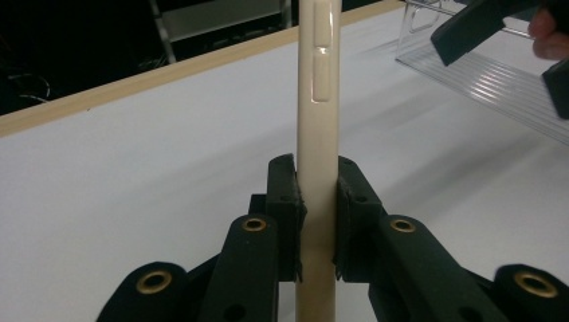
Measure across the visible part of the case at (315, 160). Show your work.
Physical size ≈ 1.2 cm
Endpoints: (296, 160), (337, 161)
Size in the image = √((337 - 296)² + (161 - 160)²) = 41 px
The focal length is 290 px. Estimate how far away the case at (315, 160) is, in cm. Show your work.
Depth = focal length · physical size / size in the image = 290 · 1.2 / 41 = 8.5 cm
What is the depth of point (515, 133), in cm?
26.5
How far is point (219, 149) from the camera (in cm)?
27.2
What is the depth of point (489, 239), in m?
0.194
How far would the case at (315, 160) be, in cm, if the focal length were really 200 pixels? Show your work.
Depth = focal length · physical size / size in the image = 200 · 1.2 / 41 = 5.9 cm
